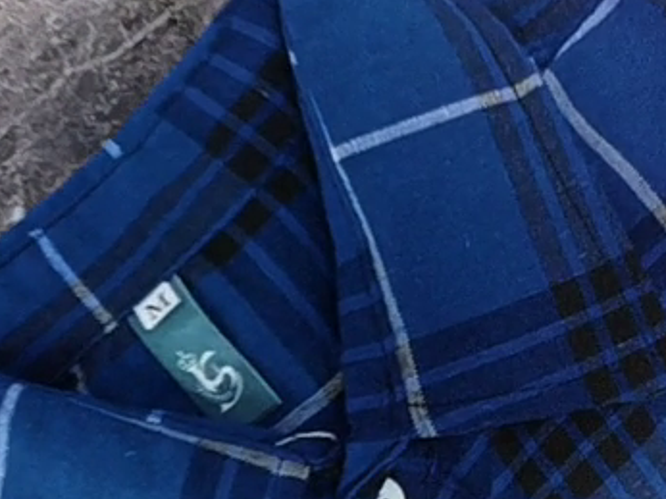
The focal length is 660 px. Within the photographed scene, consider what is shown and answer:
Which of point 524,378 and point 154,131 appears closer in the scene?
point 524,378

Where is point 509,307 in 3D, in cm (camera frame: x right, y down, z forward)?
(3.6, 1.1, 13.2)

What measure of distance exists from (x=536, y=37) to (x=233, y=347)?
0.101 m

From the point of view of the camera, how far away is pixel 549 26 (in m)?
0.148

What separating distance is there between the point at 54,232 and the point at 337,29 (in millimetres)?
83

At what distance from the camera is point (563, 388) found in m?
0.129

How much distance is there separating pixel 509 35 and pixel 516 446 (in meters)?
0.092

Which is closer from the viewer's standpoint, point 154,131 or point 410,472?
point 410,472

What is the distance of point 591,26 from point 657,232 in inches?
2.00

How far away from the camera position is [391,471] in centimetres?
13.0

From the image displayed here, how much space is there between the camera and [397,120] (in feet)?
0.454

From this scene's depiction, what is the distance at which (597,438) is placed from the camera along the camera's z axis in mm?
133

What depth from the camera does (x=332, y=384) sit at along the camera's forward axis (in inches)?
5.52

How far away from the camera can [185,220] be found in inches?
5.71

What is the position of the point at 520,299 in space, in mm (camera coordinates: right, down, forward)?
(39, 10, 132)

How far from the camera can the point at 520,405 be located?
0.129 meters

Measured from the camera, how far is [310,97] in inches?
5.51

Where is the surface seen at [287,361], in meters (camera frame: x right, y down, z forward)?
(-0.010, 0.024, 0.141)

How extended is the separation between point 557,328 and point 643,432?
3.3 centimetres

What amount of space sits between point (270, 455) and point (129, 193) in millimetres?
69
